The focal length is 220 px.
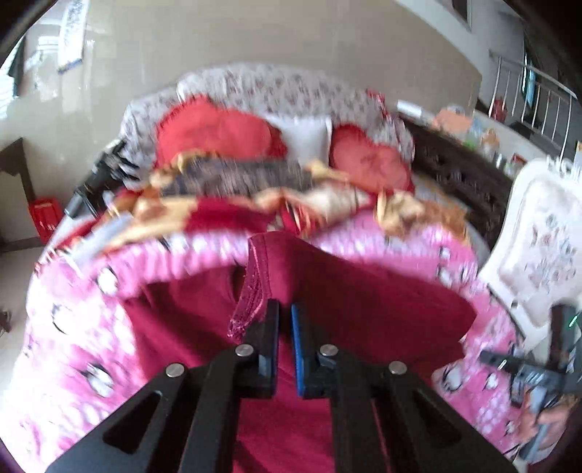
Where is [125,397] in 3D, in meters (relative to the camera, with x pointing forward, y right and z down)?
(0.160, -0.174, 0.166)

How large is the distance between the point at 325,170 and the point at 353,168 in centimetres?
36.7

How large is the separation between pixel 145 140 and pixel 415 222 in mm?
907

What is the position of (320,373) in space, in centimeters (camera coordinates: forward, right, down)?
(6.7, 1.3, 4.2)

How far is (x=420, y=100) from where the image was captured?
1.057 metres

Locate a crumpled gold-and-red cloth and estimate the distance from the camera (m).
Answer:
(255, 197), 0.380 m

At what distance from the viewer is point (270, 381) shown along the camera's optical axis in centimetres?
6.4

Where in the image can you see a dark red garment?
(382,309)

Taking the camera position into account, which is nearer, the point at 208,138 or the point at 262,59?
the point at 208,138

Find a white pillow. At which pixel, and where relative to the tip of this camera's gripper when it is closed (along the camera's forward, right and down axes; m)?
[309,138], offset (0.558, 0.097, -0.409)

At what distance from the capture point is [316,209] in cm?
33.4

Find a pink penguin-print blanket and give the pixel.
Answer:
[73, 346]

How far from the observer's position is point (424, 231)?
532 mm

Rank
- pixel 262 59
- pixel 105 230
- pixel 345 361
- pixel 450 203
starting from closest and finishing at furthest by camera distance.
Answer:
1. pixel 345 361
2. pixel 105 230
3. pixel 262 59
4. pixel 450 203

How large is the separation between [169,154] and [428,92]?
167.4cm

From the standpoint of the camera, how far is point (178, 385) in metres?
0.055

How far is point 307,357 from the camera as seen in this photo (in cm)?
7.3

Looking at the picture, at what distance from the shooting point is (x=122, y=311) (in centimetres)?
22.1

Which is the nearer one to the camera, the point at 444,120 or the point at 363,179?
the point at 363,179

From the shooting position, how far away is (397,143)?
888 mm

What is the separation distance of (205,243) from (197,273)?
6.0 cm
